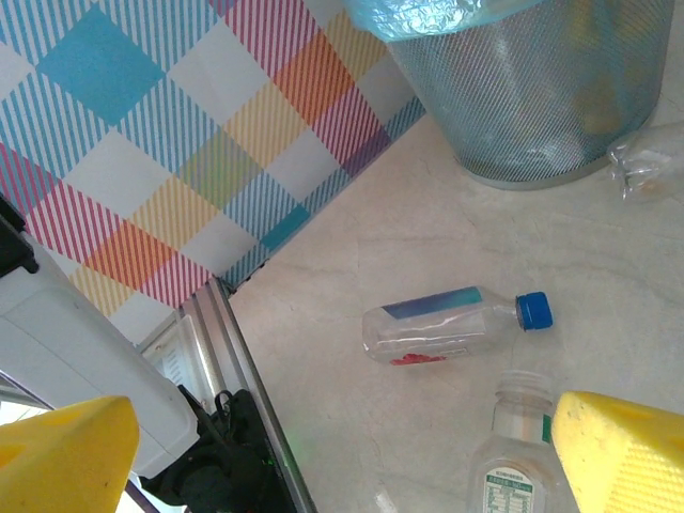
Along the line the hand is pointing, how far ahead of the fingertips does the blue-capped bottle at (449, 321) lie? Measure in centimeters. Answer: 23.8 centimeters
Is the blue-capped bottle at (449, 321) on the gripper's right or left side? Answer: right
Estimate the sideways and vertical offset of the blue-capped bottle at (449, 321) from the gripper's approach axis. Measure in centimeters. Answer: 9.6 centimeters right, 13.9 centimeters down
